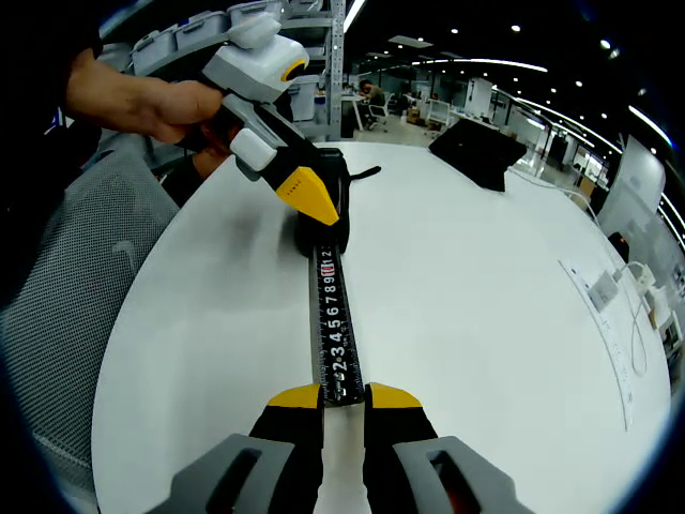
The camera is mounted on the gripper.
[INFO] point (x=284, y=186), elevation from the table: 7.6 centimeters
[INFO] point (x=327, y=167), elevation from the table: 8.0 centimeters
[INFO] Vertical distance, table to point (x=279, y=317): 0.0 centimeters
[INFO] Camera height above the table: 14.7 centimeters
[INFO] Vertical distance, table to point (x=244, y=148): 10.6 centimeters
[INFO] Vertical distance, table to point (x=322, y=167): 8.0 centimeters
